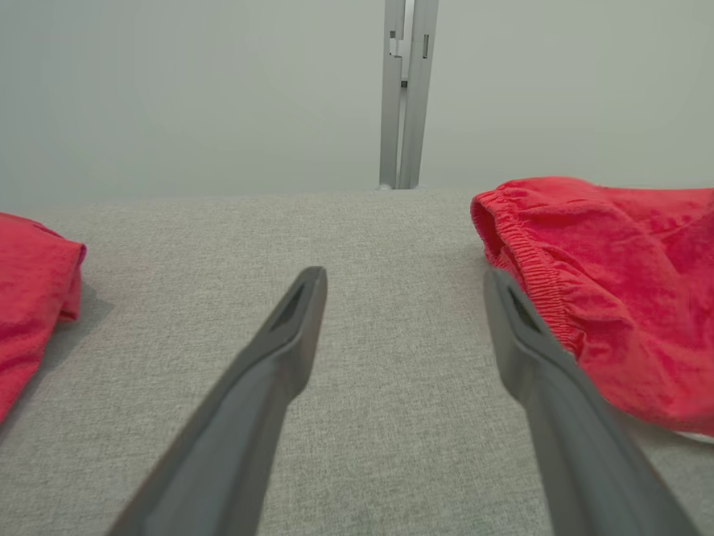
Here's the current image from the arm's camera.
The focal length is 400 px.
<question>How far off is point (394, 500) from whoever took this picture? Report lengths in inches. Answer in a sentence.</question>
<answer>Along the camera's viewing axis, point (394, 500) is 6.7 in out.</answer>
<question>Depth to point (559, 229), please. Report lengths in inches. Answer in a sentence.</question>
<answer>Measured from the camera, point (559, 229) is 9.7 in away.</answer>
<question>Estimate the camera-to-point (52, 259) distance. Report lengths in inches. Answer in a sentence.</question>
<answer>In this image, the depth of point (52, 259) is roughly 9.0 in.</answer>
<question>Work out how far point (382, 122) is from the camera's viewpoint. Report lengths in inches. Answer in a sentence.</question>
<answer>In camera coordinates, point (382, 122) has a depth of 27.2 in.</answer>
